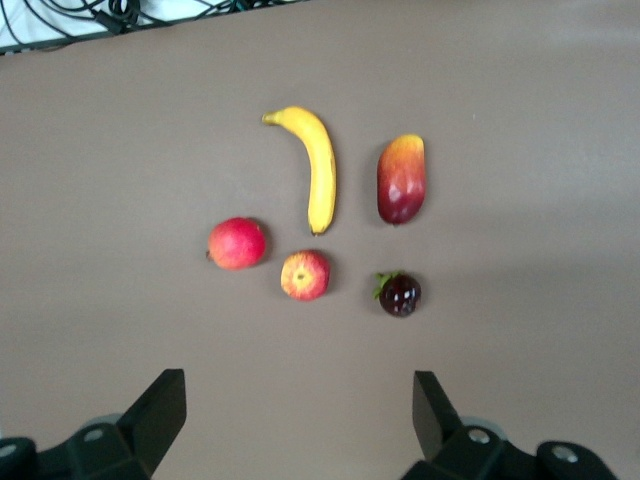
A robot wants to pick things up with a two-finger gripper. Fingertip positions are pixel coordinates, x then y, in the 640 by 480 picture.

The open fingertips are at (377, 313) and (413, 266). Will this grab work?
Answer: Yes

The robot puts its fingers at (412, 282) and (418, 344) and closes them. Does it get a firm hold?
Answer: No

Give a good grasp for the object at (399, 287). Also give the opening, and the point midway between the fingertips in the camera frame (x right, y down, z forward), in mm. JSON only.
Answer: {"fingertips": [[369, 277], [425, 308]], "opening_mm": 89, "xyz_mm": [104, 69, 548]}

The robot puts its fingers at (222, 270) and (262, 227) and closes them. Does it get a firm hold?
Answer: Yes

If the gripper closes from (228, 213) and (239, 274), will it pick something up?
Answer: Yes

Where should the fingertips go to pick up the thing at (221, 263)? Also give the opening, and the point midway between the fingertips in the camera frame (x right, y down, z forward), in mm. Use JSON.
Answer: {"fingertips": [[229, 212], [245, 273]], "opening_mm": 90, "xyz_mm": [-122, -1, 555]}

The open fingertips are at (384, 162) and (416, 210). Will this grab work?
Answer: No

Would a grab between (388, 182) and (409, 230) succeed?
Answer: No

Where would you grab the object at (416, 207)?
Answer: [[370, 182], [430, 181]]

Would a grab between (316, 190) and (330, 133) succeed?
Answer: No

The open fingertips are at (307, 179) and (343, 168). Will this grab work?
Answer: Yes

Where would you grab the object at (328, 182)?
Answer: [[306, 168], [341, 150]]

